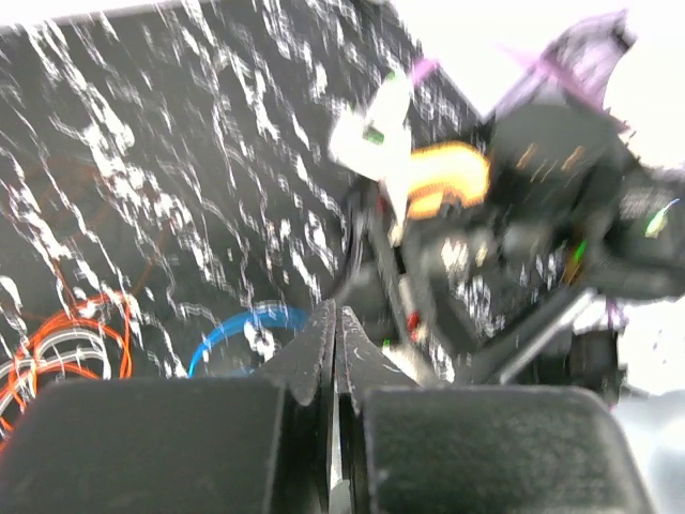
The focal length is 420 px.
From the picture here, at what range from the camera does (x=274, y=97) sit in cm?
63.5

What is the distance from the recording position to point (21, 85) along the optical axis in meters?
0.515

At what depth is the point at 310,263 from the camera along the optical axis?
1.807ft

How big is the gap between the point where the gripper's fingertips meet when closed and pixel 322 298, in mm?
391

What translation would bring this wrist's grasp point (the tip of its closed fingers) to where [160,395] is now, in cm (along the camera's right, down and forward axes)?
(-1.3, -0.8, -11.5)

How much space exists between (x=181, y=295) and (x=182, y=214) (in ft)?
0.344

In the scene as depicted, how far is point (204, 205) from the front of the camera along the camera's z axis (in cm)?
53.4

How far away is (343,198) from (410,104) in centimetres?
24.8

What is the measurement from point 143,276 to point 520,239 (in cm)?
40.2

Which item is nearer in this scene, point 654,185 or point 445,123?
point 654,185

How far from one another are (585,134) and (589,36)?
0.523 metres

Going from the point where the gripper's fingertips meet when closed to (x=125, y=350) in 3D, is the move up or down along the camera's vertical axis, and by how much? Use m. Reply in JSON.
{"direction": "down", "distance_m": 0.077}

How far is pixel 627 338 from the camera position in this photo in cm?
45.7

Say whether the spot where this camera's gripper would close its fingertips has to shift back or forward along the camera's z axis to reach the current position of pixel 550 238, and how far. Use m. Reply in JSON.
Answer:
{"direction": "forward", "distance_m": 0.130}

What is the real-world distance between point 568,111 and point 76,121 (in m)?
0.553

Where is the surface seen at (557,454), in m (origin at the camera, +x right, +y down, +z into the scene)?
(0.016, 0.015, 0.031)

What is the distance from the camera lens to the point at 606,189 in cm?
25.0

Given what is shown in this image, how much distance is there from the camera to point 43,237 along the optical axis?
1.503 ft

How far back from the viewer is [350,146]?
0.859 ft

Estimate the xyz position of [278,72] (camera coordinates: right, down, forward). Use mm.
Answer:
(-103, -299, 657)

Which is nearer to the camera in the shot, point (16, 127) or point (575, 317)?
point (16, 127)

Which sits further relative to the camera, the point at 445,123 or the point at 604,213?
the point at 445,123

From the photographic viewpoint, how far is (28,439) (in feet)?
0.104

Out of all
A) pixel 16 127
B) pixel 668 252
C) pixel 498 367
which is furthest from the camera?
pixel 498 367

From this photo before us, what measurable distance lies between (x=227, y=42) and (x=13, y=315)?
0.483 m

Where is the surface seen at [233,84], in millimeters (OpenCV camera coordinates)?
(-165, -264, 621)

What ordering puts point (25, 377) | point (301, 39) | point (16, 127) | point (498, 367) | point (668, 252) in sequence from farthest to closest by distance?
point (301, 39), point (498, 367), point (16, 127), point (25, 377), point (668, 252)
